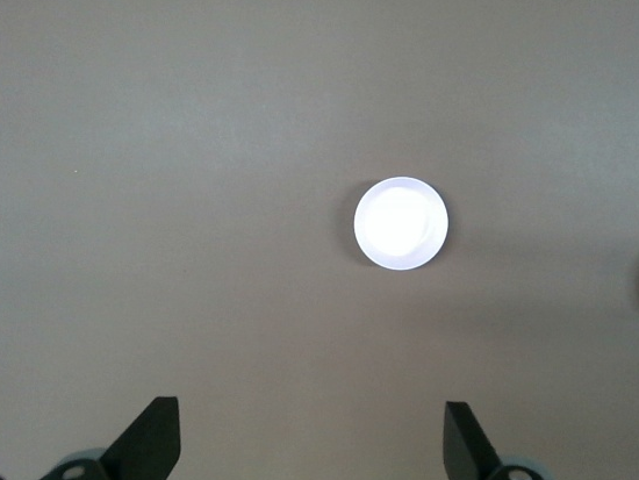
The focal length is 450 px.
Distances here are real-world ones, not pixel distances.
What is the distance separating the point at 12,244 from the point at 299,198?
0.436 m

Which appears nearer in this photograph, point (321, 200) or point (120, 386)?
point (321, 200)

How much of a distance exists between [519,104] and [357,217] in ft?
0.852

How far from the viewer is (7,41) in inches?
25.40

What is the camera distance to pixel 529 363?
0.621 m

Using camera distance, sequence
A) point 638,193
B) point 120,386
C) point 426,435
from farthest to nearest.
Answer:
point 120,386 > point 426,435 > point 638,193

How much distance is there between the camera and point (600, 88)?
0.568 meters

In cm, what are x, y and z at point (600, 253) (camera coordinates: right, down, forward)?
(38.3, 1.9, 59.3)

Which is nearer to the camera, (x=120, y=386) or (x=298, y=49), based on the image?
(x=298, y=49)

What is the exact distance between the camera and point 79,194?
0.664 metres

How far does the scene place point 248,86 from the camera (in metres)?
0.618

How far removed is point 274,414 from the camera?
2.216 ft

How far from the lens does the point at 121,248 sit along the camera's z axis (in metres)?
0.668

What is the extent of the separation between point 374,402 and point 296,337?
151 millimetres

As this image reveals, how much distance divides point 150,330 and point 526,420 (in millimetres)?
572

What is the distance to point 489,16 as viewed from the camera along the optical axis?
572 mm

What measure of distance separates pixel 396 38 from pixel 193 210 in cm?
36.0

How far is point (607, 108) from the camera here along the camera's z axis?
0.570m

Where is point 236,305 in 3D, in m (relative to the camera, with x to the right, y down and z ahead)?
(-0.120, 0.095, 0.660)

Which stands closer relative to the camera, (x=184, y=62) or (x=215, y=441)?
(x=184, y=62)

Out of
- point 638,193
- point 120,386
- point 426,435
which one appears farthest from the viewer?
point 120,386

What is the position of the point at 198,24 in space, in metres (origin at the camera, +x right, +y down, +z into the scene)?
(-0.161, -0.285, 0.614)

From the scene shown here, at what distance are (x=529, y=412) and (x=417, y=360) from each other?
0.590 ft
